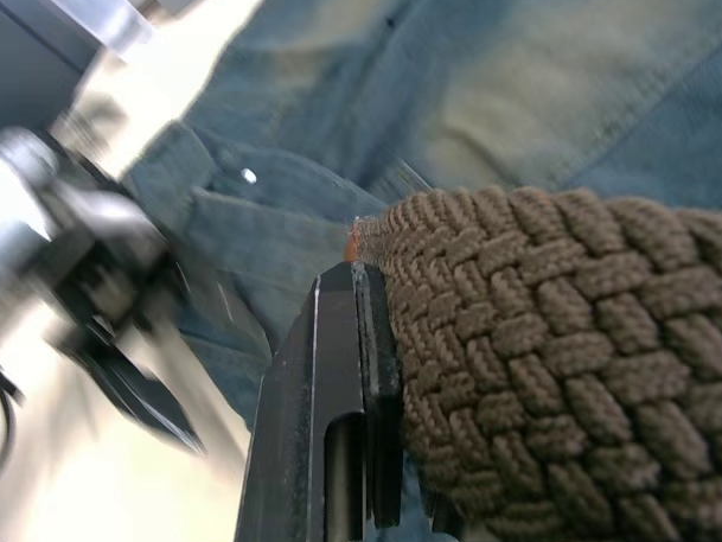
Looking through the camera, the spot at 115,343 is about 8.2 inches away.
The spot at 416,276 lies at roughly 2.7 inches from the camera.
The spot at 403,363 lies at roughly 2.5 inches from the camera.
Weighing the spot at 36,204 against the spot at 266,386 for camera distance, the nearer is the spot at 266,386.
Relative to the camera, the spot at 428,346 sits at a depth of 2.4 inches.
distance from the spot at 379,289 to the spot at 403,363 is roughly 0.6 inches
